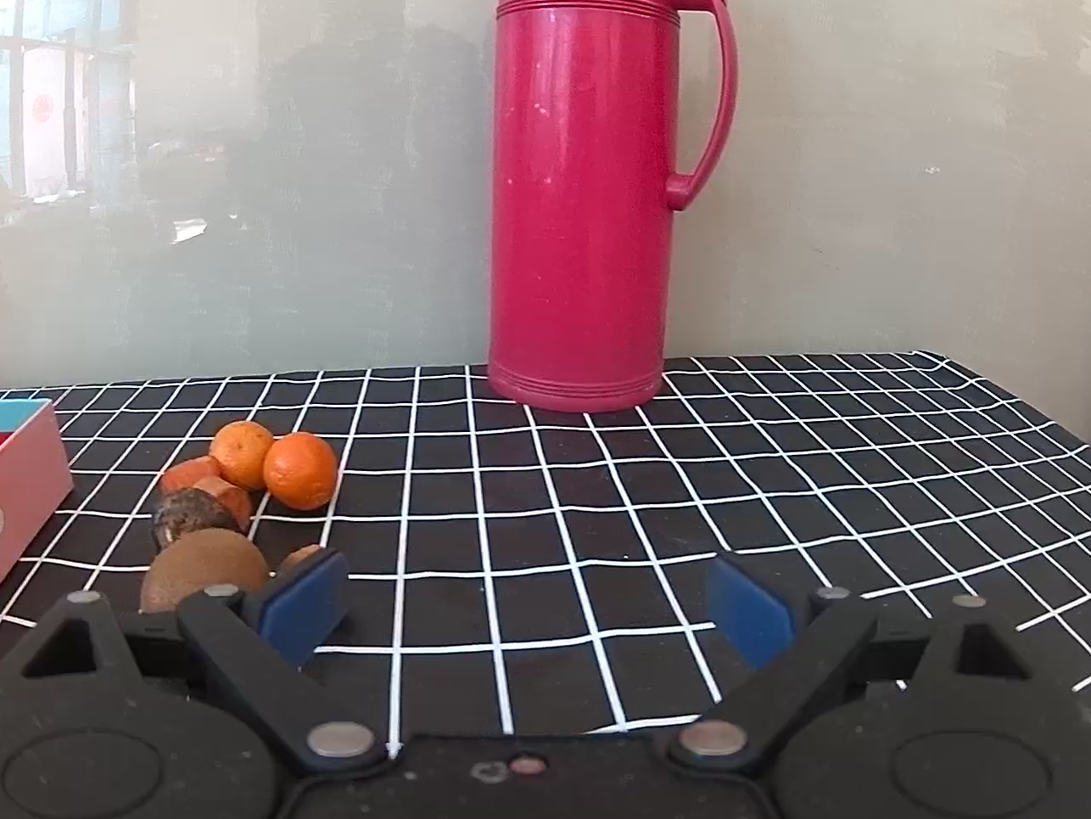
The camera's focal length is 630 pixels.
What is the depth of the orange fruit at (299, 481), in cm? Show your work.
Physical size ≈ 3.8 cm
Edges: (299, 432), (299, 509)
Size in the image = 509 - 432 = 77 px
Distance = focal length · physical size / size in the image = 630 · 3.8 / 77 = 31.1 cm
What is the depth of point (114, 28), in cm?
37.5
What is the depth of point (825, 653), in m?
0.071
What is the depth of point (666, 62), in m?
0.359
